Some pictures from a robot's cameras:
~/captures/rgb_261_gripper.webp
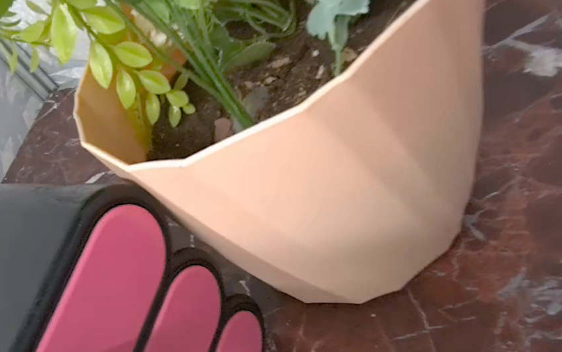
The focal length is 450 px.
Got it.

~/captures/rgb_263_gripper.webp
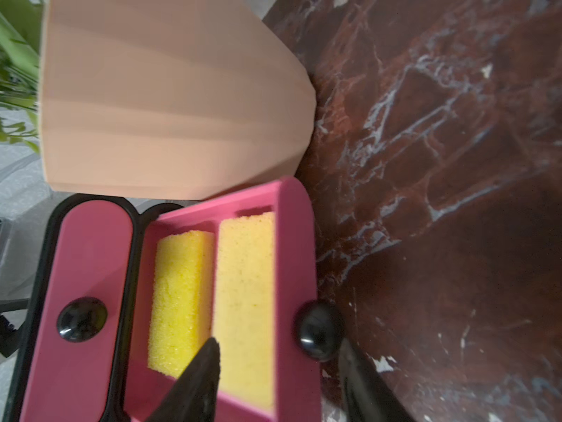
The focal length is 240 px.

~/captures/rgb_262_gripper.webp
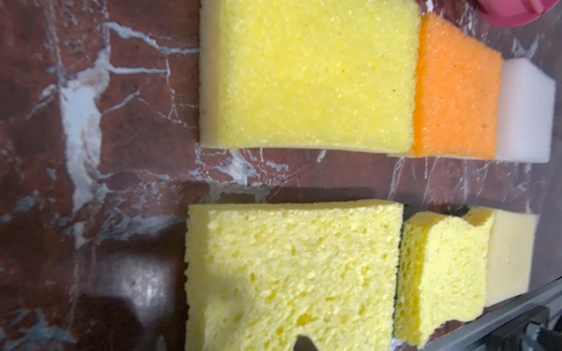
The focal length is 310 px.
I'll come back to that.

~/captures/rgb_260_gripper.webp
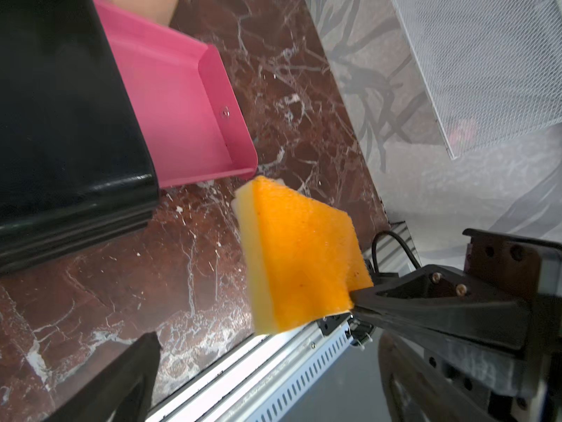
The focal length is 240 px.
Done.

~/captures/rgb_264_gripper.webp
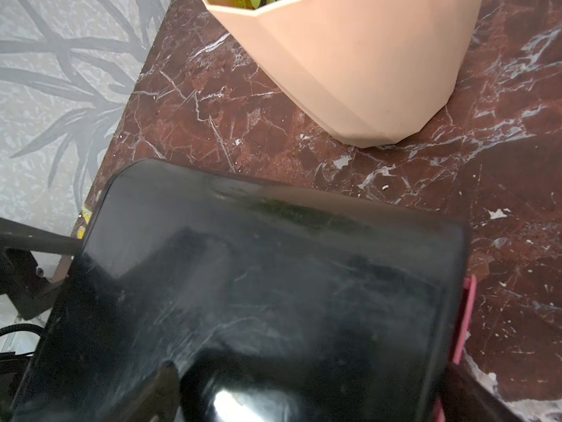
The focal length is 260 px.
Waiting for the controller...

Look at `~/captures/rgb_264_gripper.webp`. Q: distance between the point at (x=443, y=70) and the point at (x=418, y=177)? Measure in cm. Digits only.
8.8

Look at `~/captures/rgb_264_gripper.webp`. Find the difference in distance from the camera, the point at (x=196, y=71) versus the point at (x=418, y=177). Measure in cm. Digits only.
26.7

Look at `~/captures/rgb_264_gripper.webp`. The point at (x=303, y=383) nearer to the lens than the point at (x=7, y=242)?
yes

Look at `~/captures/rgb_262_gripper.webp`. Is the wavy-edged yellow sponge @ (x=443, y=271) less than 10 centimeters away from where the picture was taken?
no

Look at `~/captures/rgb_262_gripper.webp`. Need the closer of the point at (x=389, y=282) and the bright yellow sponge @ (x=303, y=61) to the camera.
bright yellow sponge @ (x=303, y=61)

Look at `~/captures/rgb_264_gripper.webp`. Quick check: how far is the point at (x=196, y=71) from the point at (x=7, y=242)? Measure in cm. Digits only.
42.6

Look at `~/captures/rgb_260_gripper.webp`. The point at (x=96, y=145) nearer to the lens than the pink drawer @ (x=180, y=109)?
yes

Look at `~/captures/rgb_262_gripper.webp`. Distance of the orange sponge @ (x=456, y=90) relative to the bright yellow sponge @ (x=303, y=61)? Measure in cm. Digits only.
13.0

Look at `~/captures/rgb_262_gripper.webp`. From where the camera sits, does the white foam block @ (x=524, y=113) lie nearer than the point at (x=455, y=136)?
no

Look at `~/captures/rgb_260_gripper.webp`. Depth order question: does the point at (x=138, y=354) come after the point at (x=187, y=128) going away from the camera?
no

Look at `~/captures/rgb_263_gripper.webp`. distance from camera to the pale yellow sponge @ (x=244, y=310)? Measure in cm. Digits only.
14.6

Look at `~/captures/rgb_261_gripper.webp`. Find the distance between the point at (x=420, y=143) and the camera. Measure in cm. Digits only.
20.7

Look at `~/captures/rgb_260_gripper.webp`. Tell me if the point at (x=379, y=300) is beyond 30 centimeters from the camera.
no

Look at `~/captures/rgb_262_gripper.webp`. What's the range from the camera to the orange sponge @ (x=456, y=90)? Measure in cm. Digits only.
20.6

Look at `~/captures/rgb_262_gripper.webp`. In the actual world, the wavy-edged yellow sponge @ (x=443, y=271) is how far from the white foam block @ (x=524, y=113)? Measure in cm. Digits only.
15.4

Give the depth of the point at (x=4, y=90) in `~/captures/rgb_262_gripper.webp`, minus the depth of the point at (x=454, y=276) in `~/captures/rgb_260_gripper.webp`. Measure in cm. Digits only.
-9.1

